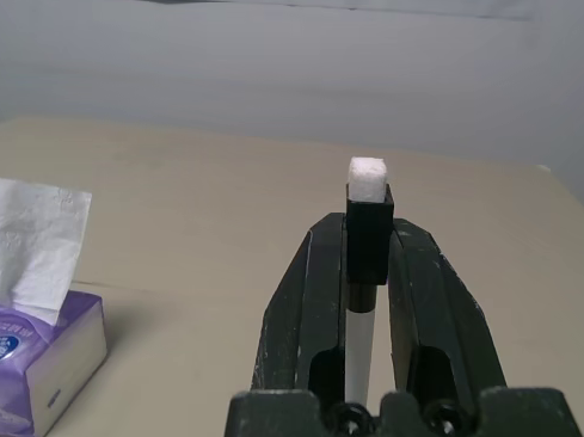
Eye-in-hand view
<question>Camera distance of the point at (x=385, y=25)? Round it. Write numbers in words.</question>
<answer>One hundred twenty-nine centimetres</answer>
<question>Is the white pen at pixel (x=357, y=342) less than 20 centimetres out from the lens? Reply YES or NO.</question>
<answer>YES</answer>
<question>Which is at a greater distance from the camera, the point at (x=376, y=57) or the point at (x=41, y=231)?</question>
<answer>The point at (x=376, y=57)</answer>
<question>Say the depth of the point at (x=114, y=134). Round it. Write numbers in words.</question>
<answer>One hundred four centimetres</answer>
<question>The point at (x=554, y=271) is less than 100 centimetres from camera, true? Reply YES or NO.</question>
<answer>YES</answer>
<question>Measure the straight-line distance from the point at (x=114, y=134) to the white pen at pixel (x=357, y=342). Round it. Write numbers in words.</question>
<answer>One hundred one centimetres</answer>
